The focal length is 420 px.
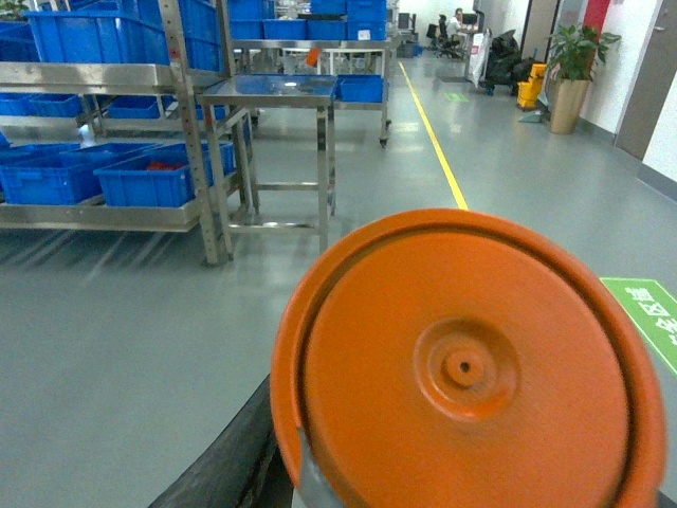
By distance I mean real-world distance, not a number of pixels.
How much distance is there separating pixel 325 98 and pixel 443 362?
69.46 inches

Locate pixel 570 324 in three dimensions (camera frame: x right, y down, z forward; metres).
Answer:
(0.037, 0.010, 0.069)

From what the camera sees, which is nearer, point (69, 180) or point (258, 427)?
point (258, 427)

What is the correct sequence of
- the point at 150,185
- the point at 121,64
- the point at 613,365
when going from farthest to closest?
1. the point at 150,185
2. the point at 121,64
3. the point at 613,365

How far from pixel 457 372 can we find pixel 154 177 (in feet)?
6.169

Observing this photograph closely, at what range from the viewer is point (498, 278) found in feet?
0.229

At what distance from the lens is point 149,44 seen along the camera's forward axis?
1601 millimetres

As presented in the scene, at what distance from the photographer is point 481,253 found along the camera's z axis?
70mm

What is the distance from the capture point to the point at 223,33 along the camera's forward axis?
6.890ft

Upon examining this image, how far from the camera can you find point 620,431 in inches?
2.60

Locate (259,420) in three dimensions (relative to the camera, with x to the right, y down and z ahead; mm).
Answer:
(-15, 27, 72)

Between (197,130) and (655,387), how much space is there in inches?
73.78

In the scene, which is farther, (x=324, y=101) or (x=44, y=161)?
(x=44, y=161)

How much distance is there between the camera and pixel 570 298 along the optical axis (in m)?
0.068

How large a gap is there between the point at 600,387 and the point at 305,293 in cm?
5.0

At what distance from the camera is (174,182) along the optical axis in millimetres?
1743

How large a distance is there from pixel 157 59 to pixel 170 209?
1.934 feet

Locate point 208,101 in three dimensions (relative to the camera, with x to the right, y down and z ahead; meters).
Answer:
(-0.549, -0.657, 1.705)

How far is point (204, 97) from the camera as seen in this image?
1.699 m

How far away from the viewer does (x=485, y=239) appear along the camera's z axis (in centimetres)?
6.9

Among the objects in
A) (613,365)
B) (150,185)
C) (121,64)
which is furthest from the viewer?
(150,185)

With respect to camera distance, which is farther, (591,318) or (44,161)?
(44,161)
